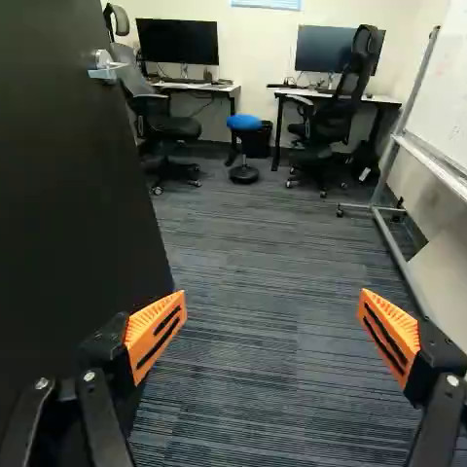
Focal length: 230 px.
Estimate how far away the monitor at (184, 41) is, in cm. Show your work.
Real span ≈ 79.5 cm
Endpoints: (139, 39), (217, 43)
Apparent span = sqrt((217 - 139)^2 + (43 - 39)^2) = 78 px
Distance from the camera = focal length * real span / apparent span = 230 * 79.5 / 78 = 234.4 cm
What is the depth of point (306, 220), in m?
1.902
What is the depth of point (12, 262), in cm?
36.4
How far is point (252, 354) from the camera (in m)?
1.033
